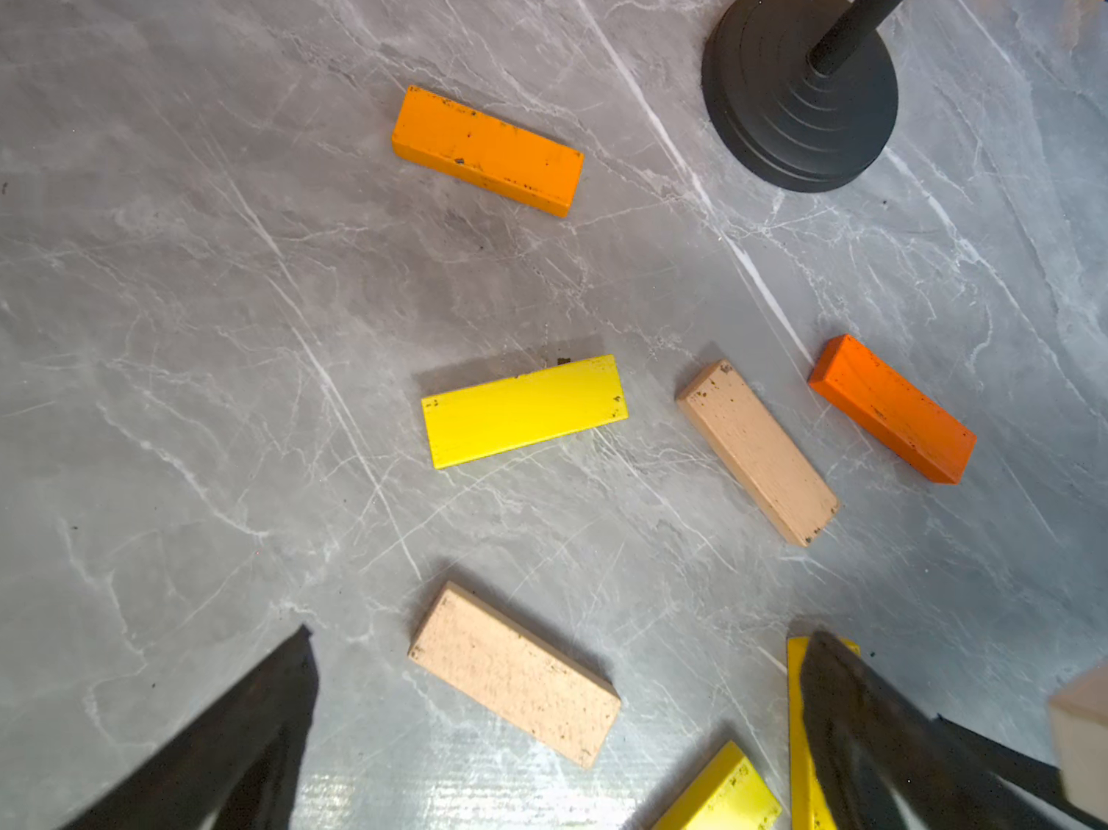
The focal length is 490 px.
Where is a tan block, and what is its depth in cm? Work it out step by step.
Location: (514, 673)
Edge pixels: (425, 617), (608, 733)
Apparent span = √((608 − 425)² + (733 − 617)²) = 217 px
Real span ≈ 8.9 cm
Distance = focal length × real span / apparent span = 490 × 8.9 / 217 = 20.1 cm
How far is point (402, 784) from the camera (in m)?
0.204
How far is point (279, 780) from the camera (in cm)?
8.1
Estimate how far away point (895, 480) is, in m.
0.265
